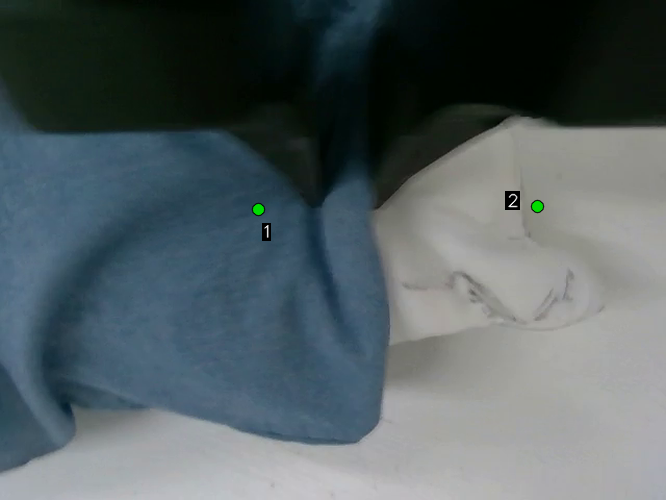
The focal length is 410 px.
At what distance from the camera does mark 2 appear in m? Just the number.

0.234

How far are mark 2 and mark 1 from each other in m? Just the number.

0.160

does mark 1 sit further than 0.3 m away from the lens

No

